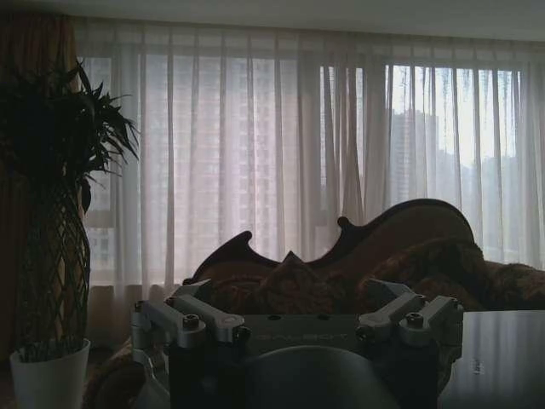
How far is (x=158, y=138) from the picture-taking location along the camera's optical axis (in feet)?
7.702

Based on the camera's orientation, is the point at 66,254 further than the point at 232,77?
No

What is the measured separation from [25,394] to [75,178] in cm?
99.0

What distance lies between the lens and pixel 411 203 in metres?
1.908

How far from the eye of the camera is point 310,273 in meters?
1.558

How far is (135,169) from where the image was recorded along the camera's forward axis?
91.83 inches

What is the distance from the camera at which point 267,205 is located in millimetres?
2422

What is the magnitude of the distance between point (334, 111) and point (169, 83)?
120.5 centimetres

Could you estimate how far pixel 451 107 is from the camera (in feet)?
8.443

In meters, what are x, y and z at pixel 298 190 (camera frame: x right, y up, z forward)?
(0.191, 0.127, 2.444)

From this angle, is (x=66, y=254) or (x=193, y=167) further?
(x=193, y=167)

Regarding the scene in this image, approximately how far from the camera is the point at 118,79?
7.635 feet

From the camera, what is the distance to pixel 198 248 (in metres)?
2.370

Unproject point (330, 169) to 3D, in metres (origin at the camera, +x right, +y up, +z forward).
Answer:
(0.433, 0.280, 2.471)

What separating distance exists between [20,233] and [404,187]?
264.7cm

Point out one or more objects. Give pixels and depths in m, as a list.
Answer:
- pot (48, 380): 1.467 m

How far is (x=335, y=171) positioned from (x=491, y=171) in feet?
4.079
